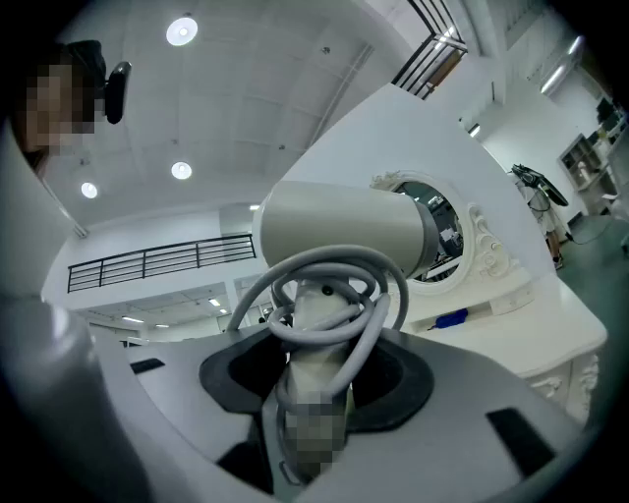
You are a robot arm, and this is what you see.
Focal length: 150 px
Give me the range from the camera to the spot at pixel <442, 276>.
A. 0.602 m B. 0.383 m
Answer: A. 0.602 m
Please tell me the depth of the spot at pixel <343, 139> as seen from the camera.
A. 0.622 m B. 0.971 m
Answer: B. 0.971 m
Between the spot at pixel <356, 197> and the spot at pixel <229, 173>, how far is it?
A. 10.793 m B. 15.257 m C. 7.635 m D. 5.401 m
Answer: D. 5.401 m
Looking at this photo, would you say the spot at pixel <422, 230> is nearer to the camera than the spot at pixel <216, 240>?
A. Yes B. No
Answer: A. Yes
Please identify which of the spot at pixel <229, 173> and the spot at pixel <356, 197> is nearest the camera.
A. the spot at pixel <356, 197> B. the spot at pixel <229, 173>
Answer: A. the spot at pixel <356, 197>
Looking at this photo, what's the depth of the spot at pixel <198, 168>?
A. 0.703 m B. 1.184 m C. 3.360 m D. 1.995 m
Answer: C. 3.360 m
